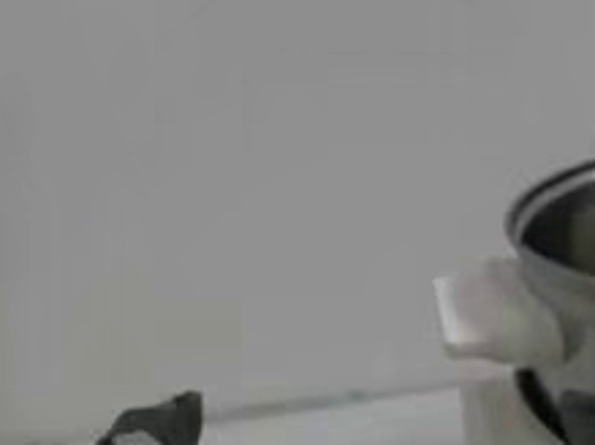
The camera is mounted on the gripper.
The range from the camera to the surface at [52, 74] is 681 mm.
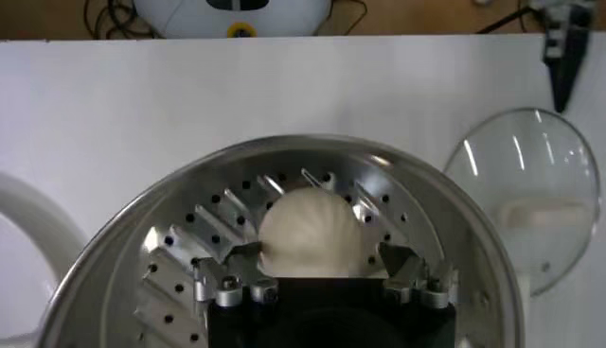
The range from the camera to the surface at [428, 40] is 422 mm.
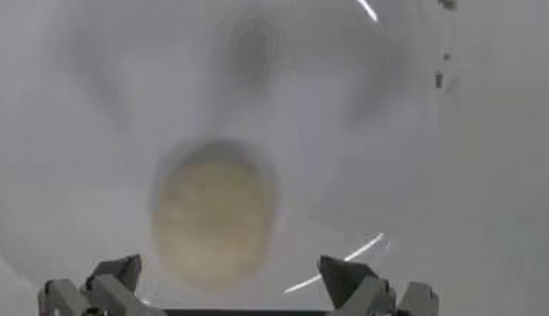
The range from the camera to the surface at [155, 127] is 308 mm.
